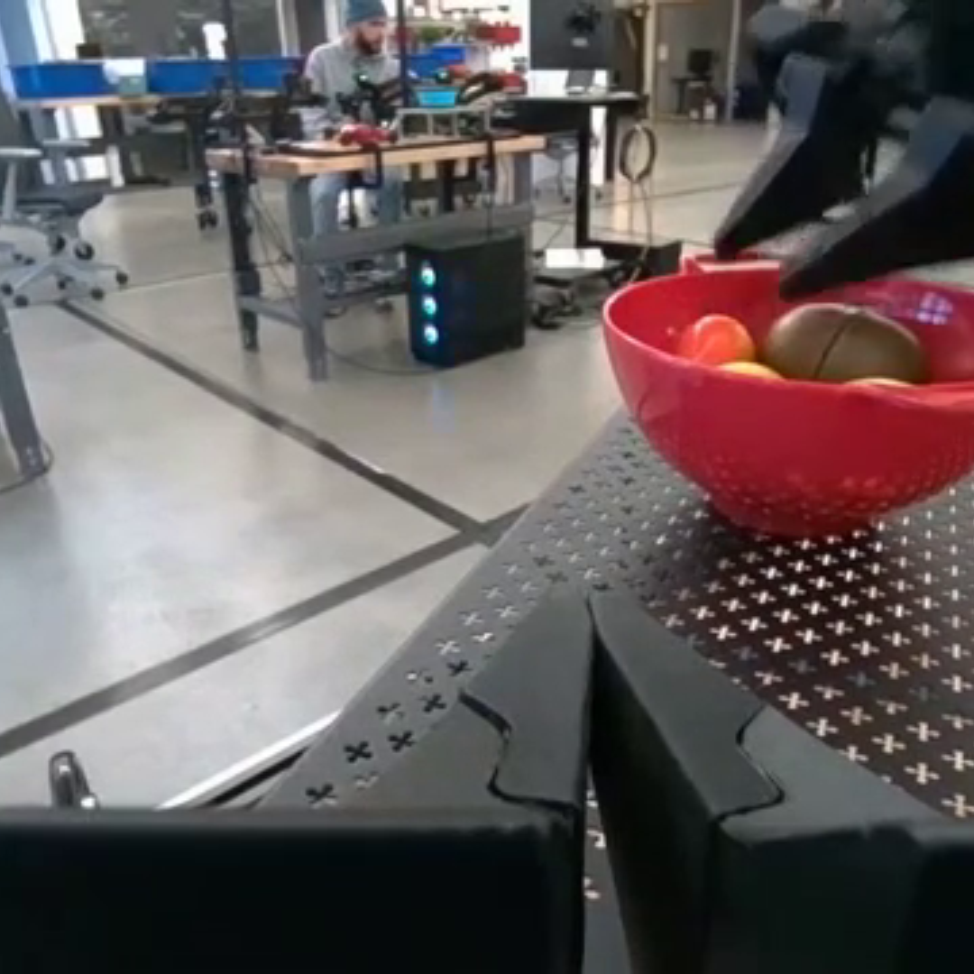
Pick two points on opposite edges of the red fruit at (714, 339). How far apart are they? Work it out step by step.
True span ≈ 2.9 cm
Edges: (677, 339), (750, 339)
Apparent span = 750 - 677 = 73 px
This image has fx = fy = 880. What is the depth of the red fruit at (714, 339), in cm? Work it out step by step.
Distance = focal length * true span / apparent span = 880 * 2.9 / 73 = 35.0 cm
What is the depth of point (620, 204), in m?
5.520
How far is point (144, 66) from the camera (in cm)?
498.9
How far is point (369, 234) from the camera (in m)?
3.460
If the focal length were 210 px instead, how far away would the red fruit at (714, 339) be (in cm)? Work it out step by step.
Distance = focal length * true span / apparent span = 210 * 2.9 / 73 = 8.3 cm
